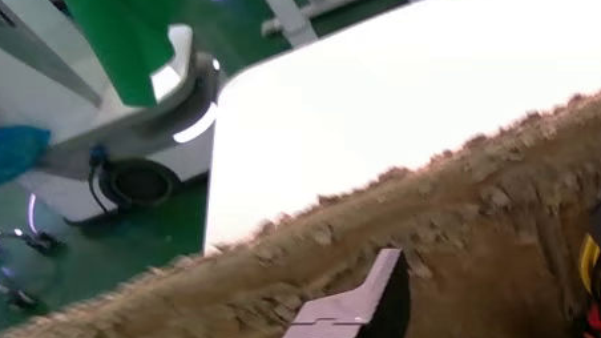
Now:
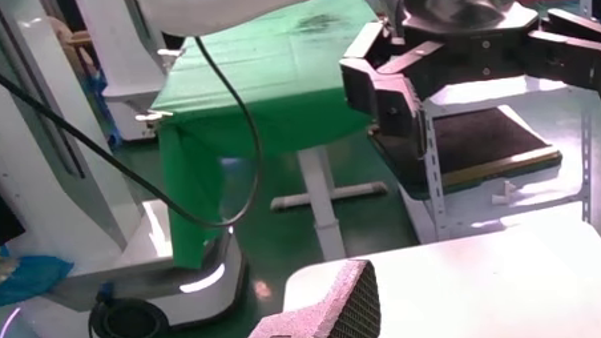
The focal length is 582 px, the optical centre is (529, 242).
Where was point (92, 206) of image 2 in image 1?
[40, 60]
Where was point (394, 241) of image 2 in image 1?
hidden
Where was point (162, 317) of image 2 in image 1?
[170, 173]
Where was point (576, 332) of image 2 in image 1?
out of view
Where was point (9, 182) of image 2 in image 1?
out of view
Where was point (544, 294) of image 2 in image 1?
[552, 44]
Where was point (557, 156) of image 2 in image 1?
out of view
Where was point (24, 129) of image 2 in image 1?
out of view
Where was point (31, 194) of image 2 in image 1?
out of view
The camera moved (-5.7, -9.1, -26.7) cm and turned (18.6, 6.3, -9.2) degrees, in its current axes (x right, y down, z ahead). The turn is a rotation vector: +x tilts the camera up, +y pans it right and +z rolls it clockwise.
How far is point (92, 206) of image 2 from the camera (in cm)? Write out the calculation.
In image 1: (40, 60)
Lens distortion: too large to triangulate
Depth ≈ 166.0 cm
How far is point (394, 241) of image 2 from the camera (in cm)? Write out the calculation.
In image 1: hidden, so can't triangulate
Depth ≈ 232.1 cm
